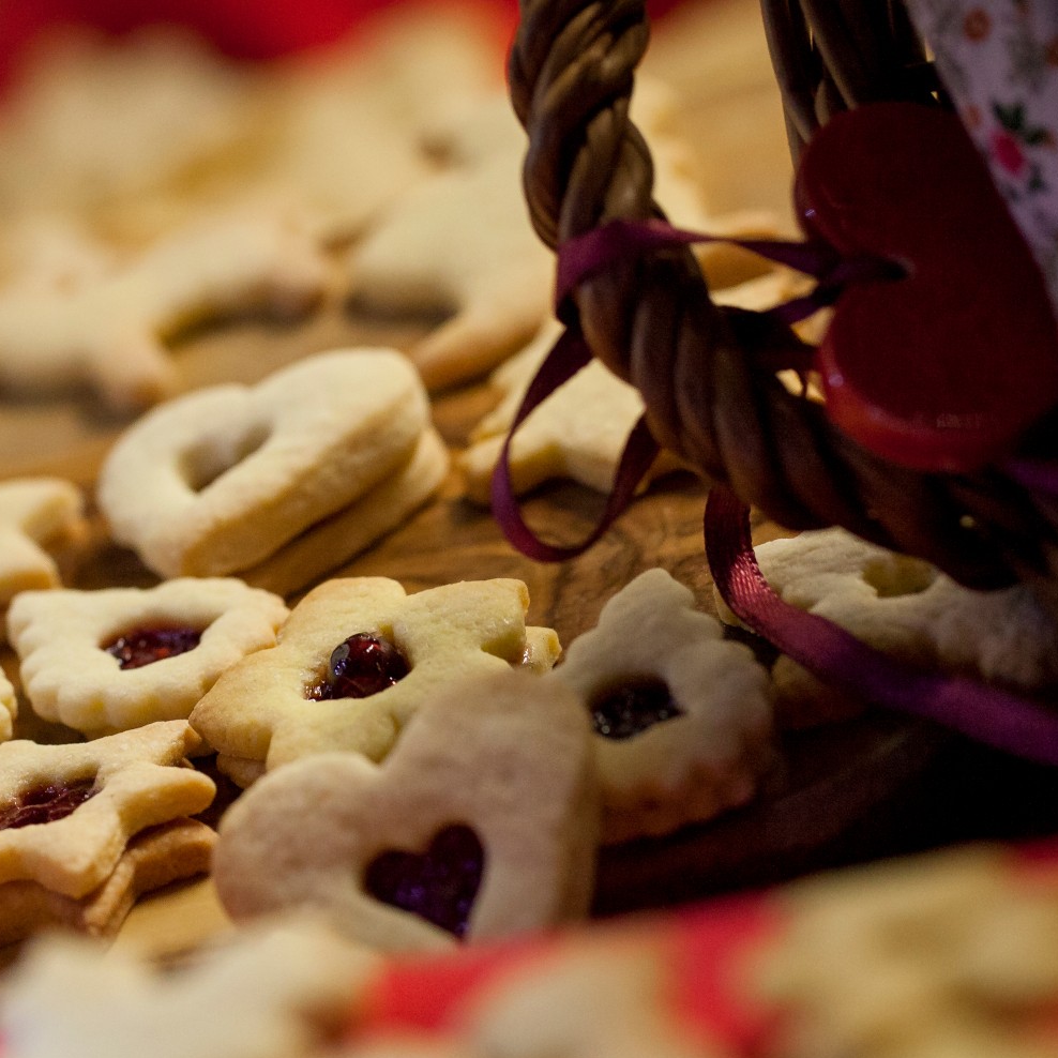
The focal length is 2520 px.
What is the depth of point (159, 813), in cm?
40.4
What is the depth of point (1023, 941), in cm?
27.2
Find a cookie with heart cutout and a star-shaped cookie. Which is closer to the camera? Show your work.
Cookie with heart cutout: pixel (431, 824), depth ~ 36.0 cm
Star-shaped cookie: pixel (47, 814), depth ~ 41.1 cm
Comparison: 36.0 < 41.1
Closer to the camera: cookie with heart cutout
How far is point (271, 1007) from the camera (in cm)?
29.4
